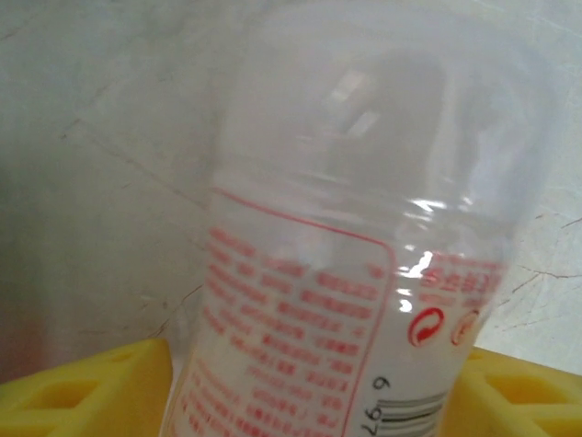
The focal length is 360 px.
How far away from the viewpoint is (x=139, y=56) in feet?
0.284

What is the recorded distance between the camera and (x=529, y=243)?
106mm

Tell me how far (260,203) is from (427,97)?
1.98 inches

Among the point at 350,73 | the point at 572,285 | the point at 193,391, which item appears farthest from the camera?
the point at 572,285

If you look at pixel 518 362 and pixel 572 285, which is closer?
pixel 518 362

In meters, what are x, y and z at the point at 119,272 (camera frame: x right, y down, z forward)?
(-0.045, 0.014, 0.095)

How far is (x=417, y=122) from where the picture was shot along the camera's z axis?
0.298 ft

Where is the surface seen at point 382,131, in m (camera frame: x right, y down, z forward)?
(0.023, -0.022, 0.089)

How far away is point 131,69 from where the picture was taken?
0.087 meters

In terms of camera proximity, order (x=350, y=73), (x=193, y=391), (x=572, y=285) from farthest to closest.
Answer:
(x=572, y=285)
(x=350, y=73)
(x=193, y=391)

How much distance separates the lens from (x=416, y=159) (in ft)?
0.298

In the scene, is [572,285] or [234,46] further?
[572,285]

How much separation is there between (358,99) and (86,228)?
0.251ft

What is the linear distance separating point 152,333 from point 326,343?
2.33 inches

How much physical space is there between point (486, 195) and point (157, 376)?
0.095 meters

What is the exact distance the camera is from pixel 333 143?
0.291 ft

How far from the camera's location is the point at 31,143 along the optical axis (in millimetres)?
87

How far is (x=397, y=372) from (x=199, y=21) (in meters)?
0.088

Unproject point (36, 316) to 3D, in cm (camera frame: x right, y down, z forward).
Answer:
(-6.8, 2.6, 9.5)

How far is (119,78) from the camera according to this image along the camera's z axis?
0.087 meters

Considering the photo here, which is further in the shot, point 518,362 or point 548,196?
point 548,196

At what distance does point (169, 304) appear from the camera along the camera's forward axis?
98 mm

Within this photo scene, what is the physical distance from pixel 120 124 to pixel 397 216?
7.2cm
